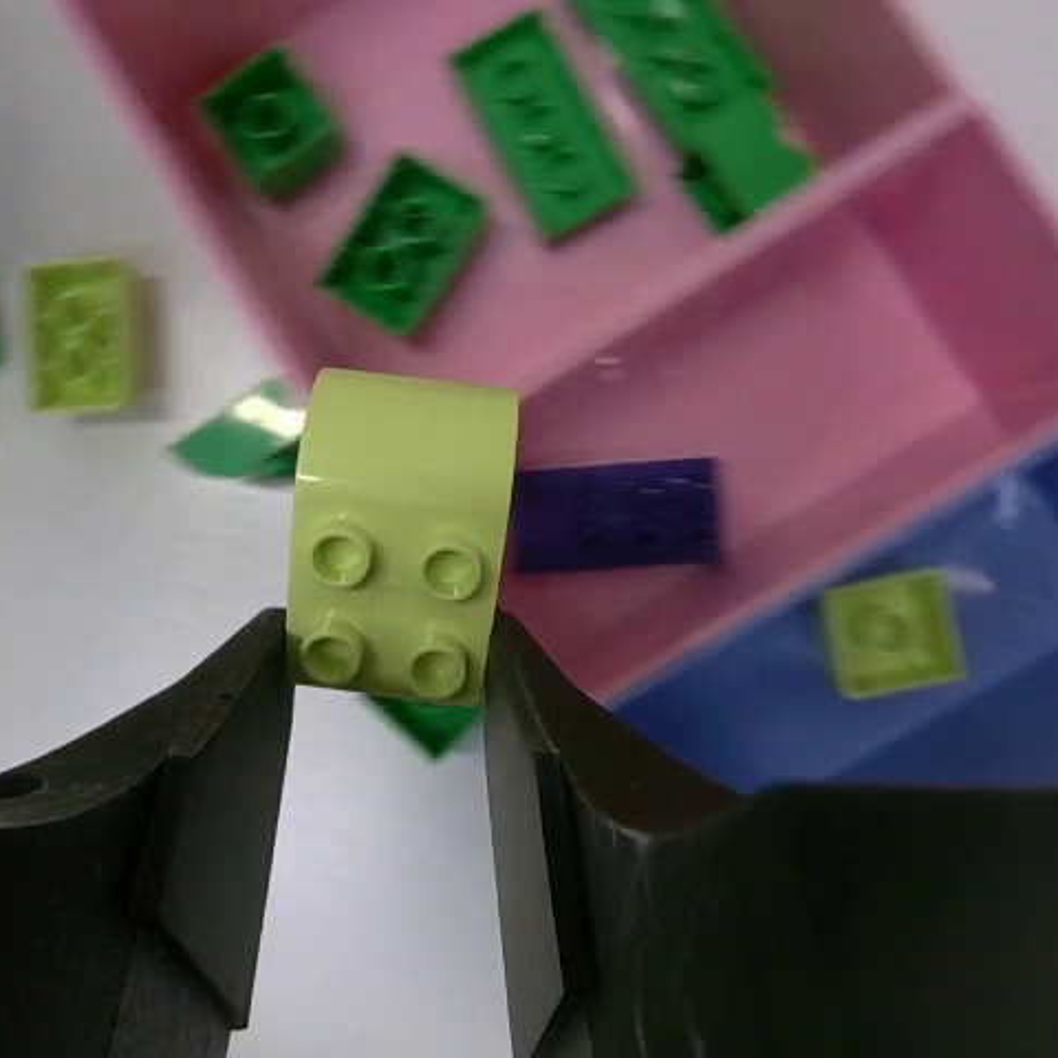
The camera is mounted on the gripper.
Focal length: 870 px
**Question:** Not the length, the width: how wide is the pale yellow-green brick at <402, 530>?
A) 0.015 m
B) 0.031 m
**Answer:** B)

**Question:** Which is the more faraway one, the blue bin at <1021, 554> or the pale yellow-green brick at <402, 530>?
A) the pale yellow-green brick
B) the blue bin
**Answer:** B)

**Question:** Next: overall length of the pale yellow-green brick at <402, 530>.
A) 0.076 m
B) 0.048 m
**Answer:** B)

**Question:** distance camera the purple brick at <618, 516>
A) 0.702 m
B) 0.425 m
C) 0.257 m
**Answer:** C)

